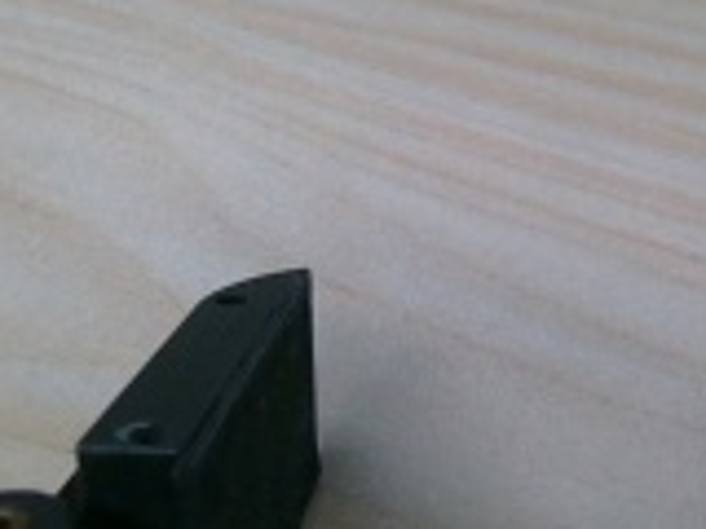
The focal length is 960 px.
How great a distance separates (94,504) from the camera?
0.07 metres

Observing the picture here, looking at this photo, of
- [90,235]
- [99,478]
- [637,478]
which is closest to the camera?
[99,478]

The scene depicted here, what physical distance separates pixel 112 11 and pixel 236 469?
9.7cm

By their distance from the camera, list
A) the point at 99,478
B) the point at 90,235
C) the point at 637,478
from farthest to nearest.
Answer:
the point at 90,235 > the point at 637,478 > the point at 99,478

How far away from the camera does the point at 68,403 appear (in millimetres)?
116

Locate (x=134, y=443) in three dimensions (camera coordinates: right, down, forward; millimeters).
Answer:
(-15, 12, 68)

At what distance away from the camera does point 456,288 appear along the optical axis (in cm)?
11.8

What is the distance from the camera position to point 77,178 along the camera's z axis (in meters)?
0.13

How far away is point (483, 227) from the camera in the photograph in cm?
12.2

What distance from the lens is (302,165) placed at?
5.13 inches

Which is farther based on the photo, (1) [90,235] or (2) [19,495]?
(1) [90,235]

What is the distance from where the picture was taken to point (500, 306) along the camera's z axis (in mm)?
115

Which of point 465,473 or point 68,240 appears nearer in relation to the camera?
point 465,473

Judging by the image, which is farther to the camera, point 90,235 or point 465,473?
point 90,235

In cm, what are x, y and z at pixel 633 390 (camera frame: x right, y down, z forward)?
(3.3, 1.5, 10.8)

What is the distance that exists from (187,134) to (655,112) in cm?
6.4

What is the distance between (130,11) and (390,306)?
0.07m

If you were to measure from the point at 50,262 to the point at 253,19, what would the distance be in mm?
47

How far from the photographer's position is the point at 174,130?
0.447 ft

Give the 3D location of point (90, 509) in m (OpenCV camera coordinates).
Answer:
(-0.017, 0.017, 0.067)

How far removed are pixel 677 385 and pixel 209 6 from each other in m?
0.09

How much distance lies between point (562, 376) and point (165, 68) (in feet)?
0.24

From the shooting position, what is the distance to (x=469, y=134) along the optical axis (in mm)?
130
